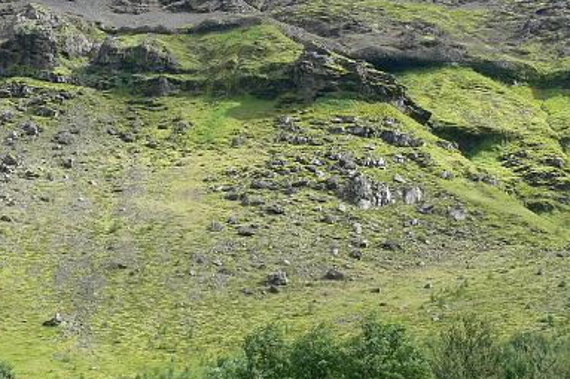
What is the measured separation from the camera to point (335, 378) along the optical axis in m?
44.9

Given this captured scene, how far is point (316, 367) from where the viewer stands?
45.5 meters

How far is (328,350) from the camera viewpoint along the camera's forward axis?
45493 millimetres

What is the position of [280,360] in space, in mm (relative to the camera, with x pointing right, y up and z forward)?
(-163, -6067, 45799)

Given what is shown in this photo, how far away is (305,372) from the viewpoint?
45.6 m

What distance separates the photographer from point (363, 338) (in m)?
46.3

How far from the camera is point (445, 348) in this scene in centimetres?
5371

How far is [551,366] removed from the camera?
2236 inches

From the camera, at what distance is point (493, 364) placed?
173 ft

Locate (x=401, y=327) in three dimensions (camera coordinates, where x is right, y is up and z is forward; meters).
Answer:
(4.10, -4.91, 46.17)

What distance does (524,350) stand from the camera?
61.4 metres

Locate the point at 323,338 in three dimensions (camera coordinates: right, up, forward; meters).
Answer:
(1.36, -5.26, 45.77)
